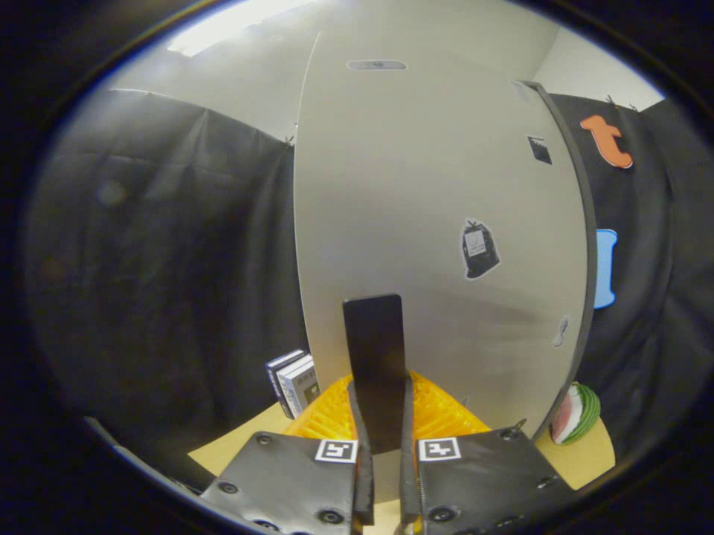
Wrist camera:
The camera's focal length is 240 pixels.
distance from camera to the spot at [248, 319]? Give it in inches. 33.4 inches
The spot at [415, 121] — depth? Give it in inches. 6.0 inches
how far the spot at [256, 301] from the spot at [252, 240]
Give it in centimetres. 27.3 centimetres
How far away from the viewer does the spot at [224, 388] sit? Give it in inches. 28.0 inches
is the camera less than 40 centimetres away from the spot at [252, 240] no
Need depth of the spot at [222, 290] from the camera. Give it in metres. 0.796 metres
